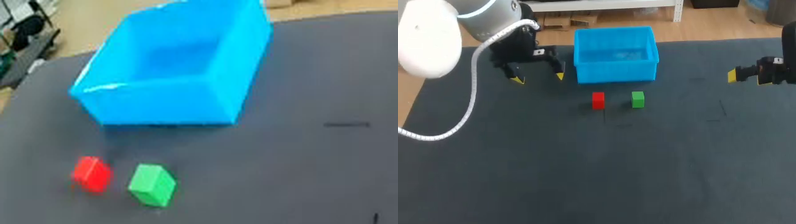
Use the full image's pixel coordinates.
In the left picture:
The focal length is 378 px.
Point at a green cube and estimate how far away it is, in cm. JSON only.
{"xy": [150, 187], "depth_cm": 34.8}
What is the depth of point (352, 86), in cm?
37.4
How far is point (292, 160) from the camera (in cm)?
34.2
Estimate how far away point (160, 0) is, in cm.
251.6
